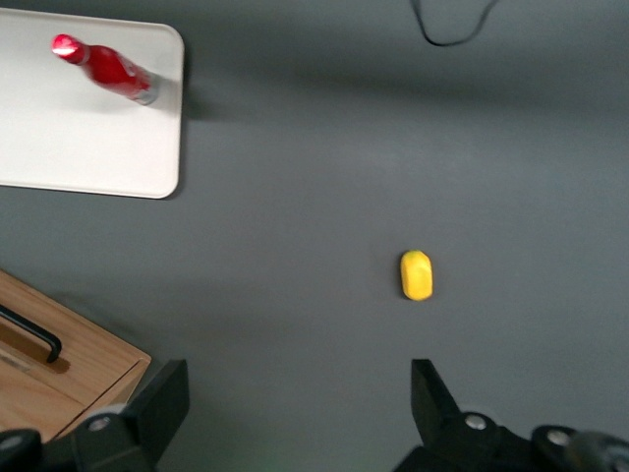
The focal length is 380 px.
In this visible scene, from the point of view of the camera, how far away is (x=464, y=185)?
0.616 m

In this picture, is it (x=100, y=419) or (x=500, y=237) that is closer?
(x=100, y=419)

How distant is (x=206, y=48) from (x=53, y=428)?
55.7 centimetres

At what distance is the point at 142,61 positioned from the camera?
23.17 inches

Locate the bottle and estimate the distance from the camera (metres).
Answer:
[113, 69], 0.478 metres

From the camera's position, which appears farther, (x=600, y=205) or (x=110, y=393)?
(x=600, y=205)

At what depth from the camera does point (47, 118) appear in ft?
1.967

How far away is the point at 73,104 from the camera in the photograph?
597mm

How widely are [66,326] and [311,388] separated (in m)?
0.413

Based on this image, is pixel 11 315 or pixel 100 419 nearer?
pixel 100 419

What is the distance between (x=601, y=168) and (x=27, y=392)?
2.927ft

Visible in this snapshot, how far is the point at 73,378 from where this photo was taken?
51.9cm

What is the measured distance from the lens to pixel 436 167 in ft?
2.009

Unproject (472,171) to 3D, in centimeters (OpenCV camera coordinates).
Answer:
(24.8, -10.5, 61.3)

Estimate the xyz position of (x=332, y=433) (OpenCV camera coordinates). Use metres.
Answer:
(0.024, 0.352, 0.674)

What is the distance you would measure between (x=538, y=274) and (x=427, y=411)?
622 millimetres

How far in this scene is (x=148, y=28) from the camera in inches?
22.85

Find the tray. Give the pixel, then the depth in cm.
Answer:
(88, 147), 60.6 cm

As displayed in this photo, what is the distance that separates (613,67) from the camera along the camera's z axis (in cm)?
59.3
